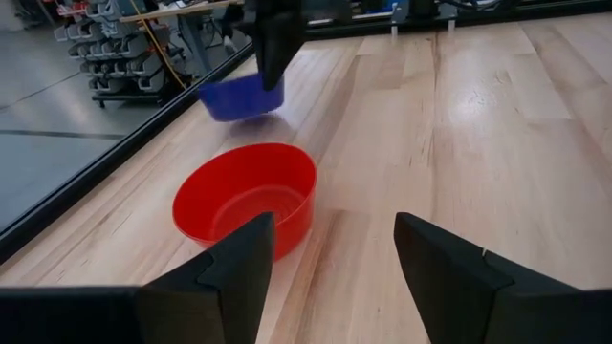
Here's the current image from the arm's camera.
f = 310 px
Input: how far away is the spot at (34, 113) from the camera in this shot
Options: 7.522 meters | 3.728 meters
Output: 3.728 meters
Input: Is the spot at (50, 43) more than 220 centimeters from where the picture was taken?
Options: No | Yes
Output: Yes
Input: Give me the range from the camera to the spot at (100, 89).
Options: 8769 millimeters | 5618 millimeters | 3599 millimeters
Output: 3599 millimeters
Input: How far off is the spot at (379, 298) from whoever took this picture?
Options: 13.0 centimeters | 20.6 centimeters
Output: 20.6 centimeters
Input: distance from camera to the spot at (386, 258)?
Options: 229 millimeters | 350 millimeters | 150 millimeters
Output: 229 millimeters
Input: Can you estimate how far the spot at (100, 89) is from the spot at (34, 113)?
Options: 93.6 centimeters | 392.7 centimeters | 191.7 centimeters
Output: 93.6 centimeters
